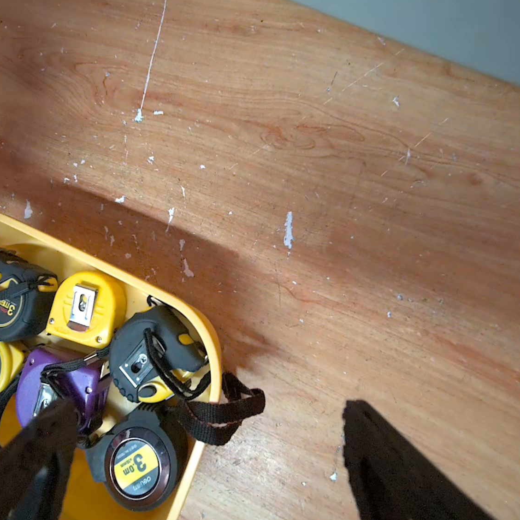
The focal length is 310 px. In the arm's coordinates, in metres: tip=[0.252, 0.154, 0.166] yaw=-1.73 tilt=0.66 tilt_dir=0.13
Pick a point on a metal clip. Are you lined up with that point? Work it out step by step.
Metal clip: pixel (83, 308)
Where the gripper would land, going straight down: (259, 346)
Error right in the image ≈ -0.133 m
Error up in the image ≈ 0.027 m
Image right, in the arm's axes = (cos(yaw), sin(yaw)) = (cos(-1.73), sin(-1.73)) = (-0.159, -0.987)
Image up, in the arm's axes = (-sin(yaw), cos(yaw)) = (0.987, -0.159)
Move = error right × image right + error up × image up = -0.133 × (-0.159, -0.987) + 0.027 × (0.987, -0.159) = (0.048, 0.127) m
Goal = tip + move = (0.252, 0.154) + (0.048, 0.127) = (0.300, 0.281) m
Length of the move = √(0.048² + 0.127²) = 0.136 m
Lined up (within 0.02 m)? 0.136 ≥ 0.02, so no
